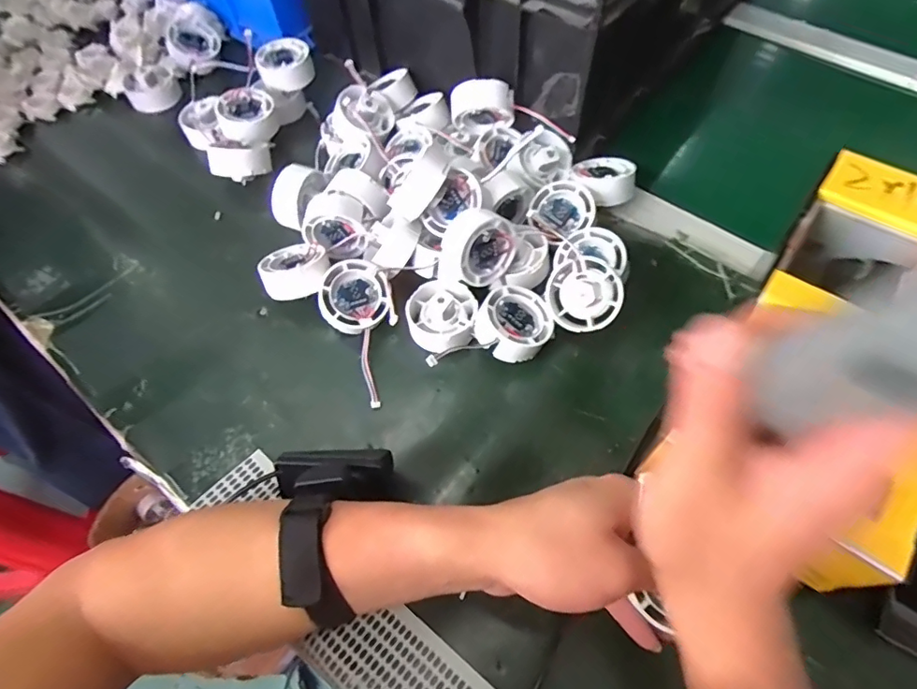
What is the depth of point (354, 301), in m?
0.399
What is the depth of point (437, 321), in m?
0.395
